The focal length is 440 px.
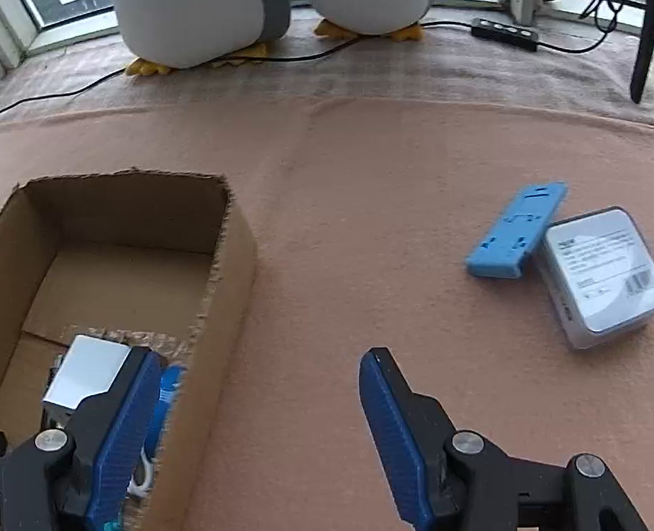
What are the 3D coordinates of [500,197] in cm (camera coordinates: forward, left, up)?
(26.9, -11.4, 4.2)

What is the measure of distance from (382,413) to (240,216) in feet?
0.47

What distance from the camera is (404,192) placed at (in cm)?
27.9

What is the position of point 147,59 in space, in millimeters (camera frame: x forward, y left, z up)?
(381, 177, 211)

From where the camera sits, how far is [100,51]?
0.46 meters

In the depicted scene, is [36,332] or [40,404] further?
[36,332]

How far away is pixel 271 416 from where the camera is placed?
21.3 centimetres

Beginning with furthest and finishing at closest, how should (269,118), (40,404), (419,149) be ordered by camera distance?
1. (269,118)
2. (419,149)
3. (40,404)

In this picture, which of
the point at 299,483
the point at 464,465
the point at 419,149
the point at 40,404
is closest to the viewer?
the point at 464,465

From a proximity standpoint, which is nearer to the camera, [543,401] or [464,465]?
[464,465]

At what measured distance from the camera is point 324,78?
356 mm

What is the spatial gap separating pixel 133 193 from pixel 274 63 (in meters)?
0.22

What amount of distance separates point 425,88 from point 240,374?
266 mm

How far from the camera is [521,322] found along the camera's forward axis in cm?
22.5

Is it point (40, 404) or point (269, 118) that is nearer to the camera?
point (40, 404)

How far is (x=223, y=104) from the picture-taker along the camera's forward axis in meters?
0.35

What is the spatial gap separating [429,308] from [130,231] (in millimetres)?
189

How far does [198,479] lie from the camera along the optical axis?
19.5 cm

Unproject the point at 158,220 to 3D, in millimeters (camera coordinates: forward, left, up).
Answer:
(247, 101, 27)

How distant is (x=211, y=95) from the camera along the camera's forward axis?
0.36 meters

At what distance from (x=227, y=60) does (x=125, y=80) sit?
0.402 ft

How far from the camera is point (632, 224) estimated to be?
0.22 m

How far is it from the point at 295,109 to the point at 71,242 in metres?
0.20
